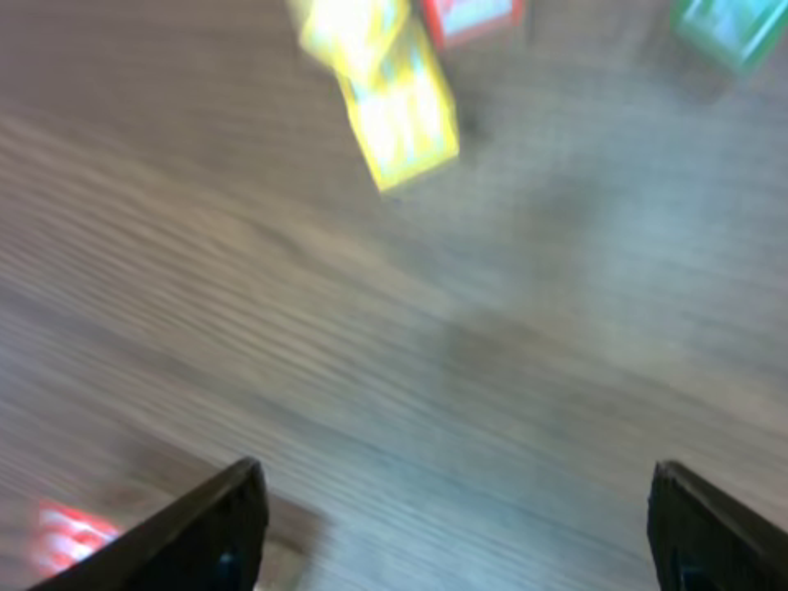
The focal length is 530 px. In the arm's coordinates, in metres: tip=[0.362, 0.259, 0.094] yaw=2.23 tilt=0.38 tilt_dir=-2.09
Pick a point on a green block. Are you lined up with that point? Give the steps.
Green block: pixel (734, 27)
Where the gripper would land: (500, 365)
Gap right in the image ≈ 0.067 m
Gap up in the image ≈ 0.106 m
Image right, in the arm's axes = (cos(yaw), sin(yaw)) = (cos(2.23), sin(2.23)) = (-0.612, 0.790)
Image up, in the arm's axes = (-sin(yaw), cos(yaw)) = (-0.790, -0.612)
Move = gap right × image right + gap up × image up = 0.067 × (-0.612, 0.790) + 0.106 × (-0.790, -0.612) = (-0.125, -0.012) m
Target = tip + move = (0.362, 0.259) + (-0.125, -0.012) = (0.237, 0.247) m
Length of the move = √((-0.125)² + (-0.012)²) = 0.126 m
Lined up (within 0.02 m)? 0.126 ≥ 0.02, so no
